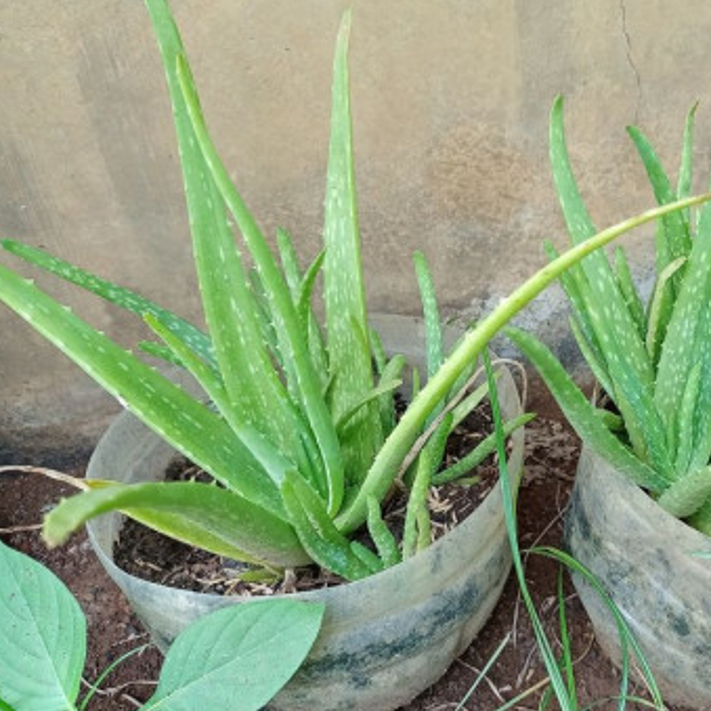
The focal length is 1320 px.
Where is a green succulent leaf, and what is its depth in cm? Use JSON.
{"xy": [187, 519], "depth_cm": 80.4}
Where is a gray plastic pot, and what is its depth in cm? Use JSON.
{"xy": [357, 615], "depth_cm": 84.4}
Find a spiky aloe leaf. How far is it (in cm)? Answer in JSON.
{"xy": [219, 246], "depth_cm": 80.1}
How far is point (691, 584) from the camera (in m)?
0.874
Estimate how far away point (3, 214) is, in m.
1.025
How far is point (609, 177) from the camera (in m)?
1.151
